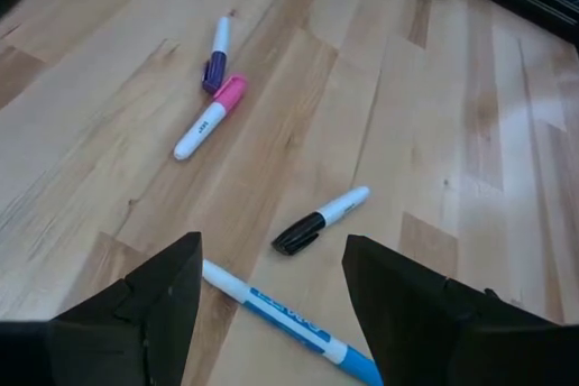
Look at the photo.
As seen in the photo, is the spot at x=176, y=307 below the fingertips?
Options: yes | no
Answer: yes
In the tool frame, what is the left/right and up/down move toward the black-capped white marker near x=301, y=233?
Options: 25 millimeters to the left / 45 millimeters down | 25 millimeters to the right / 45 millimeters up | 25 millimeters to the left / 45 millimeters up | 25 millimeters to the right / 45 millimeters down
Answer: 25 millimeters to the right / 45 millimeters down
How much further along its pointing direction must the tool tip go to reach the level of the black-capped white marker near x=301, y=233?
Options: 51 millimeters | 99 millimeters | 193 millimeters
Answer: 99 millimeters
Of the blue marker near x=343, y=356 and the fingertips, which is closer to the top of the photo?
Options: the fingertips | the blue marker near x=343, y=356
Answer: the fingertips
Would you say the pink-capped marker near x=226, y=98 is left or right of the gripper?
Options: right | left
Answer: left
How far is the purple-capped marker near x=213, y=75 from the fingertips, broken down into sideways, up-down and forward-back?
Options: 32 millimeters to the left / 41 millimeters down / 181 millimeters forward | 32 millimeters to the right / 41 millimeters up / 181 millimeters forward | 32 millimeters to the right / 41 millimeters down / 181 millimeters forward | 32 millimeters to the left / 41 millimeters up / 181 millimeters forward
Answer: 32 millimeters to the left / 41 millimeters up / 181 millimeters forward
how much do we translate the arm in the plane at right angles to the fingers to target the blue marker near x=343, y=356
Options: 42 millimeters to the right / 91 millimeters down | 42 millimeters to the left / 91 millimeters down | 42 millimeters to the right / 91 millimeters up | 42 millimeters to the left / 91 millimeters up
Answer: 42 millimeters to the right / 91 millimeters down
